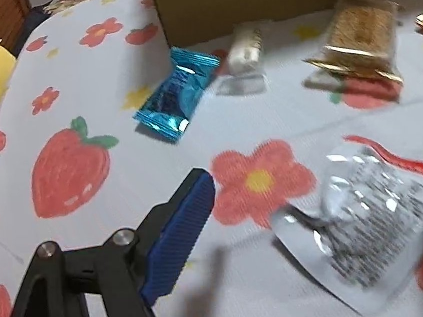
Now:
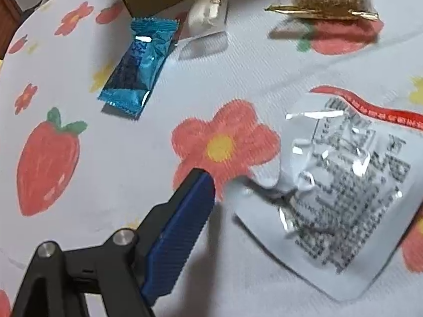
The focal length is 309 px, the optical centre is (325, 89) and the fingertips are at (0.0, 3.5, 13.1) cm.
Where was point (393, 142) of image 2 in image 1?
[414, 186]
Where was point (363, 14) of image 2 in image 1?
[388, 75]
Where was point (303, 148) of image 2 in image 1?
[340, 186]
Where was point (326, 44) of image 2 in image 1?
[354, 98]
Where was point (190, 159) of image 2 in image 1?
[230, 188]
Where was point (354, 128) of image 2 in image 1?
[383, 173]
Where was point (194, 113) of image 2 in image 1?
[234, 146]
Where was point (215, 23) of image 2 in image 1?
[255, 66]
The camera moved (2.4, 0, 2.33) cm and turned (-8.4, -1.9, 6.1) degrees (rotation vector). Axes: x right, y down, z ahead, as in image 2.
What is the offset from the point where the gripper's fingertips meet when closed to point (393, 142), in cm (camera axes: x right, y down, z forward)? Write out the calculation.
In image 1: (414, 186)
Lens distortion: too large to triangulate
Depth ≈ 11.2 cm
Right of the camera = (x - centre x) * depth / focal length = (393 - 325) * 11.2 / 309 = 2.5 cm
Down from the camera = (y - centre y) * depth / focal length = (142 - 89) * 11.2 / 309 = 1.9 cm
From the fingertips = (right, down, depth) - fingertips = (2.5, 1.9, 11.2) - (0.0, 3.5, 13.1) = (2.5, -1.6, -1.9) cm
Between the fingers? no
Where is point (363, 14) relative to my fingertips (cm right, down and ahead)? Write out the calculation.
In image 1: (388, 75)
Lens distortion: small
Corrected for the turn = (388, 75) rotated by (8.4, 1.9, -6.1) degrees = (396, 21)
Shift in x = 396 - 363 = 33 px
Pixels from centre = 396 - 325 = 71 px
Depth = (focal length * move right - pixels from centre * move ahead) / shift = (309 * 2.4 - 71 * 2.33) / 33 = (741.6 - 165.43) / 33 = 576.17 / 33 = 17.5 cm
Right of the camera ≈ 2.2 cm
Down from the camera ≈ -4.4 cm
From the fingertips = (right, down, depth) - fingertips = (2.2, -4.4, 17.5) - (0.0, 3.5, 13.1) = (2.2, -7.9, 4.4) cm
Between the fingers? no
